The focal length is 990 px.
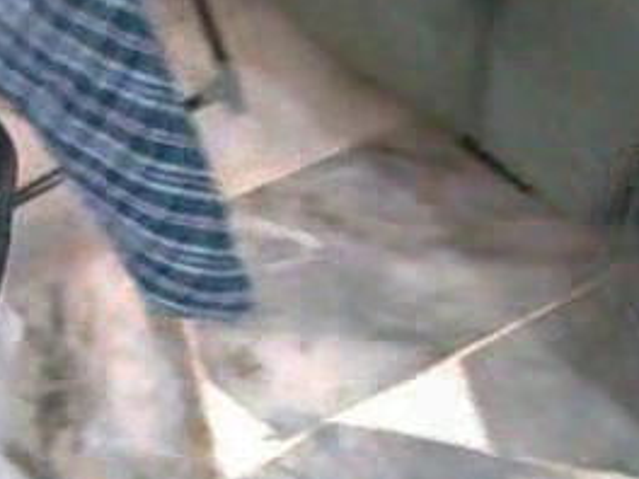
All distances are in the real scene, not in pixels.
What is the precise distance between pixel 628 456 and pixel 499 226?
10.45 inches

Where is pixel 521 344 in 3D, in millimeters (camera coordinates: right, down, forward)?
(190, 96, 945)

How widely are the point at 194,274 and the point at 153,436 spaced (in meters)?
0.427

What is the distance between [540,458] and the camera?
2.877ft

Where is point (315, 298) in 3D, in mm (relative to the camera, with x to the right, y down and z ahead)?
(-4, 57, 995)

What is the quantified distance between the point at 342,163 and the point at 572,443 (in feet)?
1.298

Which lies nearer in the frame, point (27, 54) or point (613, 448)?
point (27, 54)

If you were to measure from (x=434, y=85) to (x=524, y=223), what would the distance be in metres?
0.173

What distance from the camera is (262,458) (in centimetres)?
89.5

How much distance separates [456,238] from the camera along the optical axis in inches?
40.47

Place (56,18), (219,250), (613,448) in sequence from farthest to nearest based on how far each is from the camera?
(613,448) > (219,250) > (56,18)

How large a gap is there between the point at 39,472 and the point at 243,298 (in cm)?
44.6

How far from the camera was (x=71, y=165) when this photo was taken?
48.1cm

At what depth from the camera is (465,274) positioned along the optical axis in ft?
3.270

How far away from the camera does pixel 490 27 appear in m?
0.900

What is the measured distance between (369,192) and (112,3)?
2.212 feet

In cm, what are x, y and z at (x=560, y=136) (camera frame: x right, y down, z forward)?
(22.7, -9.8, 92.0)

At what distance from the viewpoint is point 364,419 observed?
91.1 centimetres

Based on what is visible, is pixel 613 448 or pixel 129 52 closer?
pixel 129 52

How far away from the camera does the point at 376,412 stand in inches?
35.96

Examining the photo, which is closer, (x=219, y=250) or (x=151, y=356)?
(x=219, y=250)

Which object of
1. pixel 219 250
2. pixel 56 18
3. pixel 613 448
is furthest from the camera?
pixel 613 448

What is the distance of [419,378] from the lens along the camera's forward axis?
0.932 m
